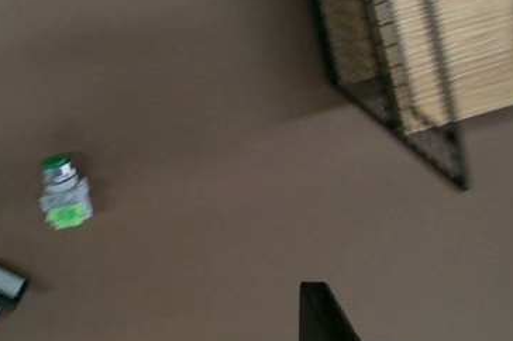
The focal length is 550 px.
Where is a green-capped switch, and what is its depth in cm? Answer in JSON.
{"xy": [62, 192], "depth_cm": 50.7}
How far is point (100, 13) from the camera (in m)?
0.493
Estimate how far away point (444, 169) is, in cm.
34.1
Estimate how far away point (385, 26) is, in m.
0.336
